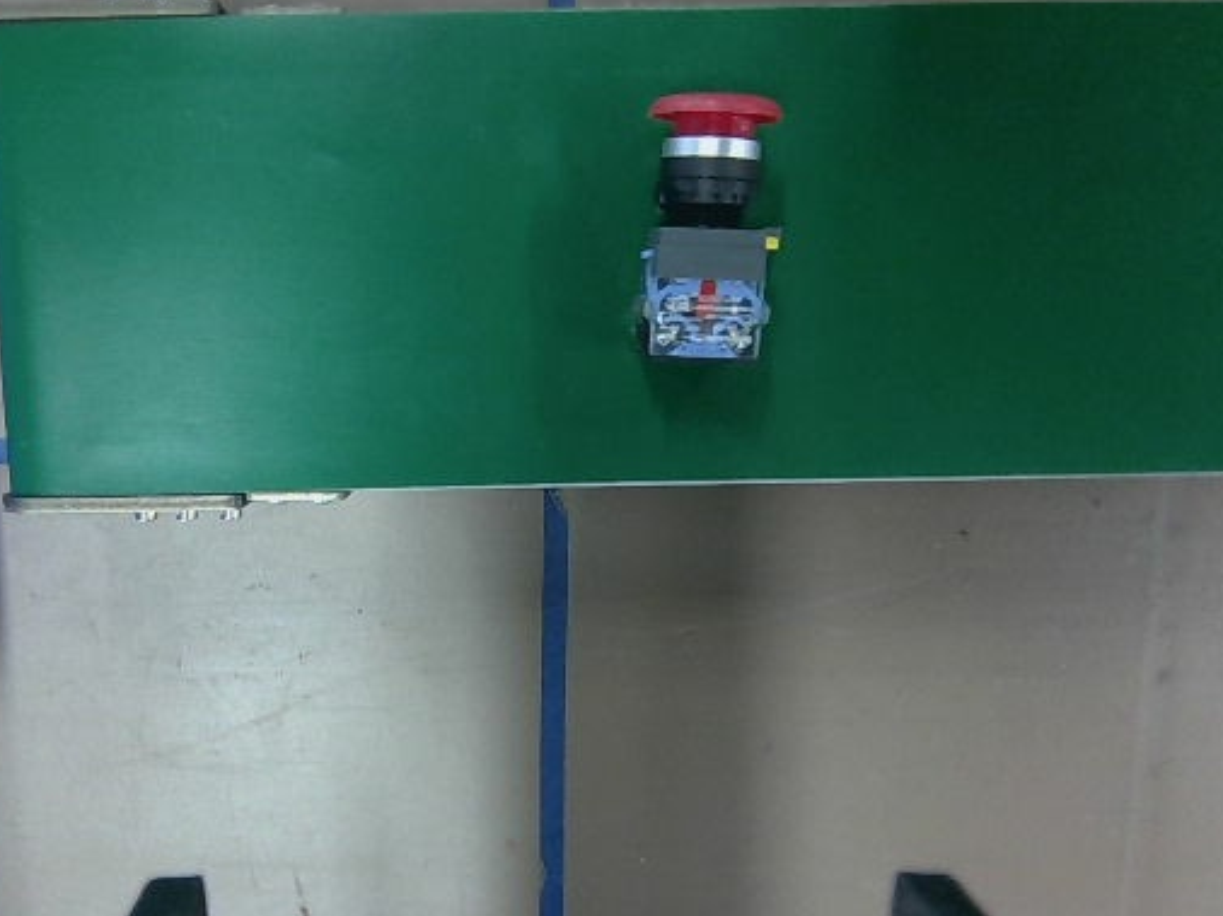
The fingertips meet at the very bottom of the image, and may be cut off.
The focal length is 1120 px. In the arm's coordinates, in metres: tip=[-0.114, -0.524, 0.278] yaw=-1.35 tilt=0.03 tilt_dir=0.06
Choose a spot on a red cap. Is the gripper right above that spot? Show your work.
Red cap: at (699, 114)
Spot straight below the gripper: (507, 577)
Gap right in the image ≈ 0.060 m
Gap up in the image ≈ 0.156 m
Image right, in the arm's axes = (cos(yaw), sin(yaw)) = (cos(-1.35), sin(-1.35)) = (0.219, -0.976)
Image up, in the arm's axes = (-sin(yaw), cos(yaw)) = (0.976, 0.219)
Move = gap right × image right + gap up × image up = 0.060 × (0.219, -0.976) + 0.156 × (0.976, 0.219) = (0.165, -0.024) m
New position = tip + move = (-0.114, -0.524) + (0.165, -0.024) = (0.051, -0.548) m
Distance to move = √(0.165² + (-0.024)²) = 0.167 m
Lined up (within 0.02 m)? 0.167 ≥ 0.02, so no
